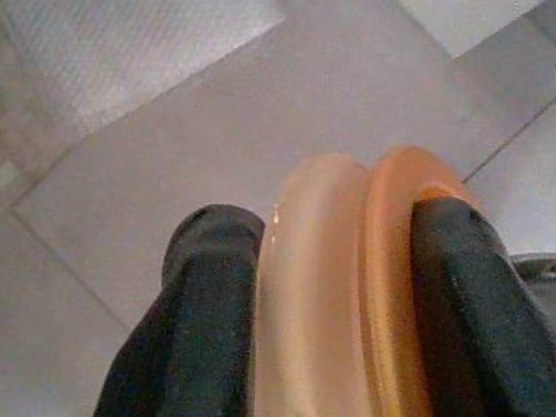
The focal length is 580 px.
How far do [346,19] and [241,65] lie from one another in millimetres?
122

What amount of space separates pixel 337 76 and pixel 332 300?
55.4 cm

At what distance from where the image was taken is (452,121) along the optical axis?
1.972 ft

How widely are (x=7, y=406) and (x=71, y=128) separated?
33.5 cm

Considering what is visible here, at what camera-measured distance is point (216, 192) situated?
0.628 m

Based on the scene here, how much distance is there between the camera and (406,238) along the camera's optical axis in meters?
0.086

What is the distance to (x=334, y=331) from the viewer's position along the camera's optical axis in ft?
0.233

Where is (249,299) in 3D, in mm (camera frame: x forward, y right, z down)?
(69, -3, 11)

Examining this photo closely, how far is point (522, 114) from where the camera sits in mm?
595

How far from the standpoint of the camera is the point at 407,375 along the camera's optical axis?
0.068m

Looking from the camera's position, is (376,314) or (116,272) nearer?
(376,314)

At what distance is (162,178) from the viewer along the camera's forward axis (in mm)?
630

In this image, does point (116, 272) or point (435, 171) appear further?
point (116, 272)

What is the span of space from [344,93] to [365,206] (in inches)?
21.00

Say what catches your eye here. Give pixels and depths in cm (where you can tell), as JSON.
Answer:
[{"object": "floor", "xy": [89, 271], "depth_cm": 65.2}, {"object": "round orange-and-clear plastic container", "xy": [369, 328]}]

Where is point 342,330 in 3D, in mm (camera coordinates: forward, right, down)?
(72, 8, 15)

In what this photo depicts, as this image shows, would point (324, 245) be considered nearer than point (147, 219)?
Yes

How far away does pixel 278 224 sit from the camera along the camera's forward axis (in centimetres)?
8.5
